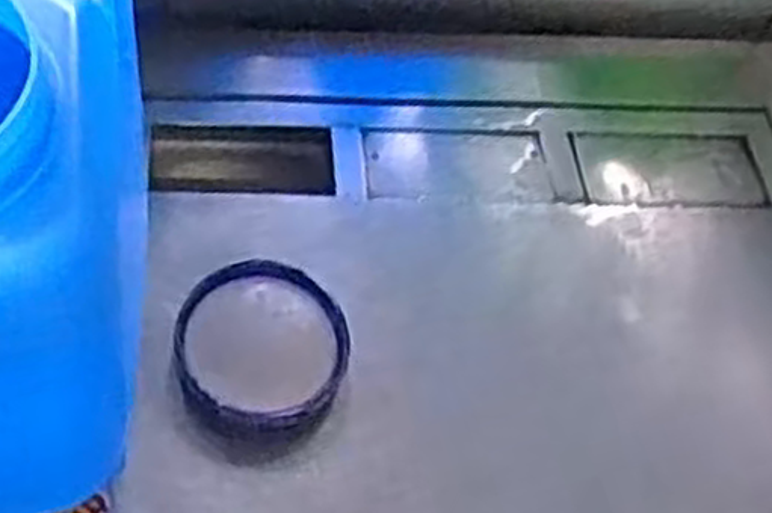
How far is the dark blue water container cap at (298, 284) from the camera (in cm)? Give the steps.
Endpoints: (258, 259), (258, 444)
Physical size ≈ 12.9 cm
Size in pixels = 444 − 259 = 185 px
Focal length ≈ 1150 px
Distance from the camera = focal length × physical size ÷ size in pixels = 1150 × 12.9 ÷ 185 = 80.2 cm
